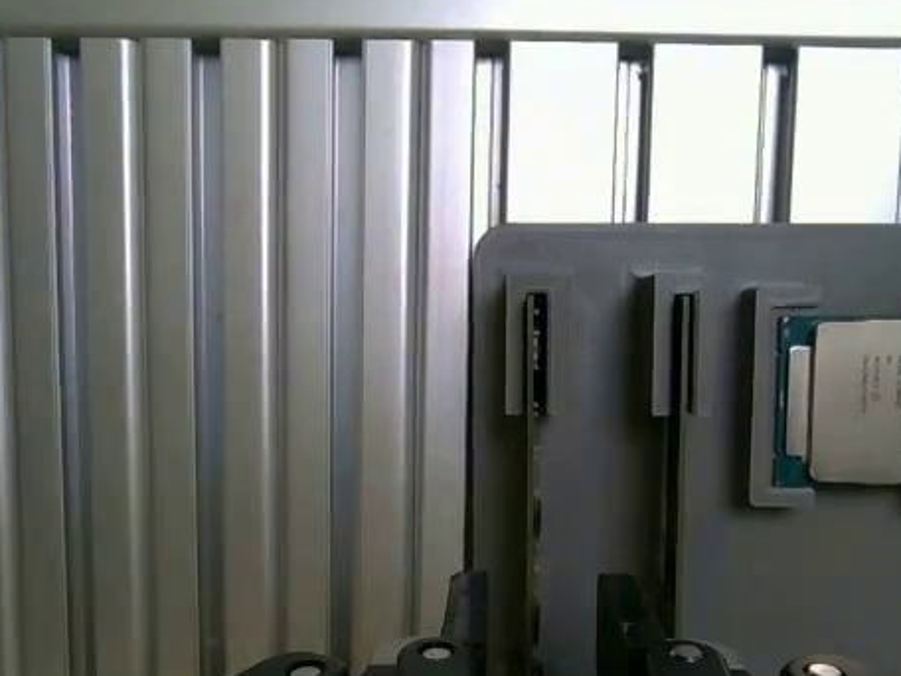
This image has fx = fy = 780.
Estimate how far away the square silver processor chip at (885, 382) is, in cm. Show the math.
Physical size ≈ 4.2 cm
Edge pixels: (882, 482), (888, 320)
Size in the image = √((888 − 882)² + (482 − 320)²) = 162 px
Distance = focal length × physical size ÷ size in the image = 780 × 4.2 ÷ 162 = 20.2 cm
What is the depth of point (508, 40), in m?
0.216
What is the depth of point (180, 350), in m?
0.225
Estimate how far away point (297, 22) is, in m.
0.217
